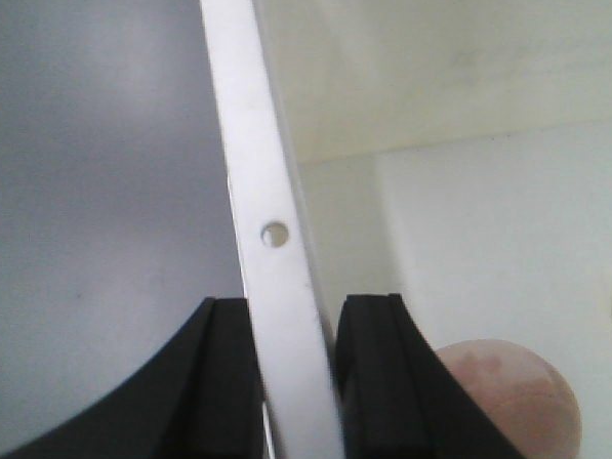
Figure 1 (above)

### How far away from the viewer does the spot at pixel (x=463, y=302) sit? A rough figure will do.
322 mm

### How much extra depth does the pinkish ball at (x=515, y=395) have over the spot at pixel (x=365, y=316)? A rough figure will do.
172 mm

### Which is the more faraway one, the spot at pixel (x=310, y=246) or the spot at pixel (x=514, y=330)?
The spot at pixel (x=514, y=330)

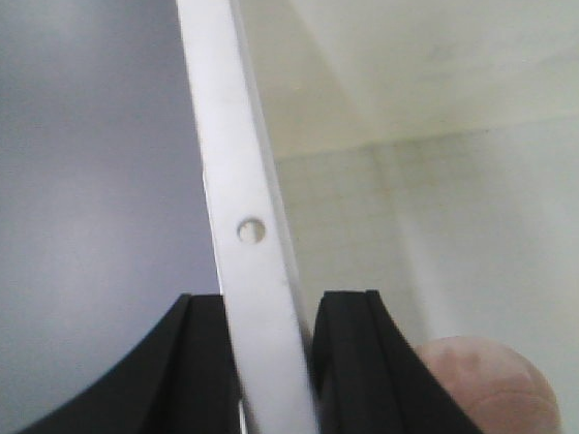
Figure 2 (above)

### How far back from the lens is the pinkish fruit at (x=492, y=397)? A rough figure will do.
281 mm

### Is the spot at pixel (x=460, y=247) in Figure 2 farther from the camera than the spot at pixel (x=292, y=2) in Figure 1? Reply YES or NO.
YES

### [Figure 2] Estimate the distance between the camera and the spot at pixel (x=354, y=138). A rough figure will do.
361 mm

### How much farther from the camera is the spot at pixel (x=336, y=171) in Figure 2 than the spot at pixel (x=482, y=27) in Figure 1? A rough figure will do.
124 mm

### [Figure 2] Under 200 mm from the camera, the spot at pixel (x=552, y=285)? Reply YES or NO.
NO

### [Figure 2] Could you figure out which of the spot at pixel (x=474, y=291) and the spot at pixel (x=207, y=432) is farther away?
The spot at pixel (x=474, y=291)

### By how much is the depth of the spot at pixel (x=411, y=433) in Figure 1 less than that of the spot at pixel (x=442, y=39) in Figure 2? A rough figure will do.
194 mm

